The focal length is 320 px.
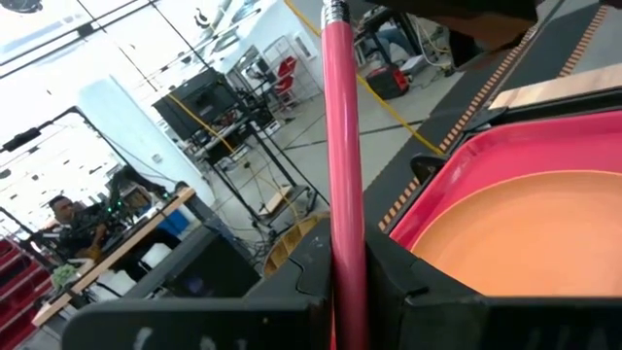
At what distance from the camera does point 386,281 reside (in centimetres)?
6.6

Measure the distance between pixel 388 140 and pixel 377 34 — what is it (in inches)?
92.92

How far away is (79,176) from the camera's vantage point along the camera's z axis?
3.118 meters

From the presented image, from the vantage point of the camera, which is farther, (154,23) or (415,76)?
(415,76)

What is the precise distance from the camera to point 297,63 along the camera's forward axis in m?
5.784

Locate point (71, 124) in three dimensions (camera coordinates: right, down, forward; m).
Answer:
(-2.310, -0.509, 2.971)

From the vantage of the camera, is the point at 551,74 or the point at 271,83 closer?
the point at 551,74

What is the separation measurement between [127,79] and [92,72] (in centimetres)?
35.7

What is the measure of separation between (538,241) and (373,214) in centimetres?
203.2

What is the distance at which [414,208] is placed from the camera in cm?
47.8

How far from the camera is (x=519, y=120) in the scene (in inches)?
21.12

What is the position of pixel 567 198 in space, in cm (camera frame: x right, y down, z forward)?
(27.0, 2.2, 33.1)

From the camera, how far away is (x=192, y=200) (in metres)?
2.493

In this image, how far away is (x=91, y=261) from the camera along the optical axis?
2.258 m

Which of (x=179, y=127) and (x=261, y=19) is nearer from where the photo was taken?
(x=179, y=127)

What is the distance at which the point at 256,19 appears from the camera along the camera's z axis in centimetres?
539.6

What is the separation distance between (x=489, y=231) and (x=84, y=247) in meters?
2.985

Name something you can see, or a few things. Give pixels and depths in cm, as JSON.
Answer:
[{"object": "red-pink handle", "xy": [342, 146], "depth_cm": 9.2}]
